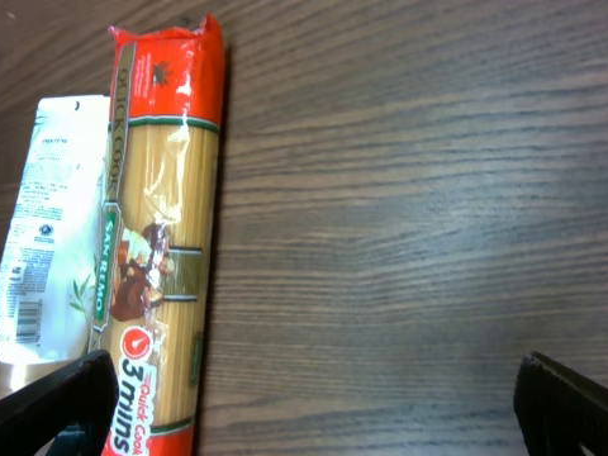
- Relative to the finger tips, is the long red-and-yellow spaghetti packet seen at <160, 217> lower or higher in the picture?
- Higher
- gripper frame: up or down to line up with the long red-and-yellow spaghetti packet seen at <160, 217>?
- Down
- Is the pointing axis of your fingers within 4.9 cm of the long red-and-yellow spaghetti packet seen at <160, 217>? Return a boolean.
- False
